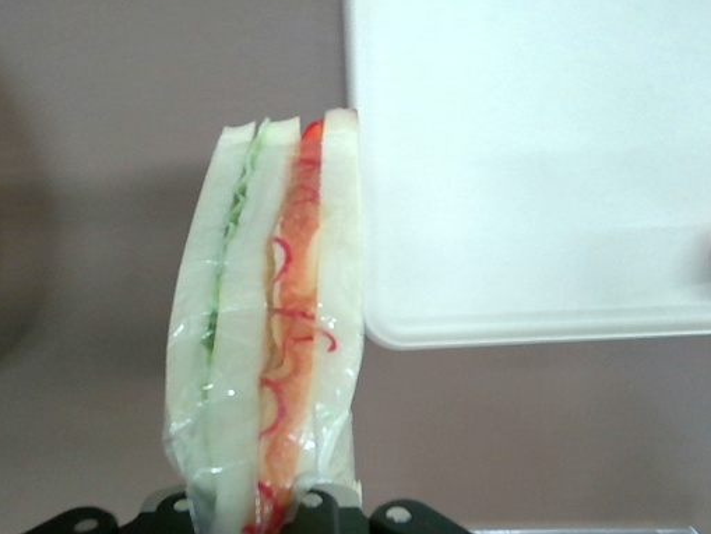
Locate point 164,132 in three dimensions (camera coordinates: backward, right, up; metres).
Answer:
(-0.365, -0.130, 0.092)

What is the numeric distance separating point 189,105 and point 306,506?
1.023ft

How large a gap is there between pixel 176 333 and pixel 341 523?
5.6cm

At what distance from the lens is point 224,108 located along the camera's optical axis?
0.363m

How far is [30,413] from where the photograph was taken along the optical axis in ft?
1.373

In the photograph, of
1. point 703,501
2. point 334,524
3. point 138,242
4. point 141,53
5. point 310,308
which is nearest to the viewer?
point 334,524

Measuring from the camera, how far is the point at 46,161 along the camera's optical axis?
0.365 meters

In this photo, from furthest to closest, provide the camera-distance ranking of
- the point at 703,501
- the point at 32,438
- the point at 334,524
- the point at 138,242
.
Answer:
the point at 703,501, the point at 32,438, the point at 138,242, the point at 334,524

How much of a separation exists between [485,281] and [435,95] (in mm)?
137

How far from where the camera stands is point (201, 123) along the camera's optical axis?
365 millimetres

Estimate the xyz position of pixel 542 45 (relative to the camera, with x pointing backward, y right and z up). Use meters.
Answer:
(-0.358, 0.122, 0.144)

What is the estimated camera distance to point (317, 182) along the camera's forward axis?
148mm

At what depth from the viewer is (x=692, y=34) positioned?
1.180 feet

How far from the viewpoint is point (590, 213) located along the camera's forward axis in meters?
0.389

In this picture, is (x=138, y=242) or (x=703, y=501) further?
(x=703, y=501)

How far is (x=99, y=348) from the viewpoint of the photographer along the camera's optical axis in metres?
0.406

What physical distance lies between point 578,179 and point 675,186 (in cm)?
6.9

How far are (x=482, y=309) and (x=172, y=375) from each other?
317 mm

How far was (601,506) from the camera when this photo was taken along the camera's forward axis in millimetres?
464

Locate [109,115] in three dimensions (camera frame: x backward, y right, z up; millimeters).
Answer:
(-360, -166, 102)

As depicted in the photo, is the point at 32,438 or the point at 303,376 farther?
the point at 32,438

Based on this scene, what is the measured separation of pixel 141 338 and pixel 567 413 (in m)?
0.340

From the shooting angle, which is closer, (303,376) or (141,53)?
(303,376)
